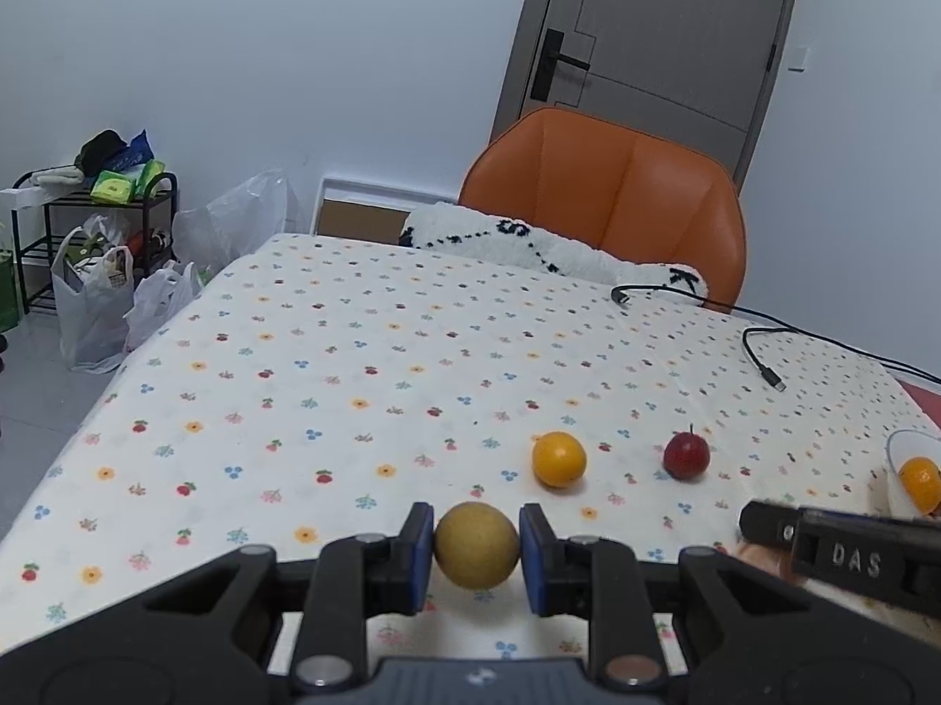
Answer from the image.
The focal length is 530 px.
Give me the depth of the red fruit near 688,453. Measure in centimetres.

The red fruit near 688,453 sits 25.0 cm from the camera.

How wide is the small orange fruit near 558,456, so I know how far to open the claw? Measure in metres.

The width across the small orange fruit near 558,456 works out to 0.024 m.

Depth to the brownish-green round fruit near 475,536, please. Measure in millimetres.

From where the picture was taken, the brownish-green round fruit near 475,536 is about 140 mm away.

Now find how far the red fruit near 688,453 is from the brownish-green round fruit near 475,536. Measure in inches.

The vector from the brownish-green round fruit near 475,536 to the red fruit near 688,453 has a length of 6.0 in.

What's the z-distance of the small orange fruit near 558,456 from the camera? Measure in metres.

Along the camera's viewing axis, the small orange fruit near 558,456 is 0.225 m out.

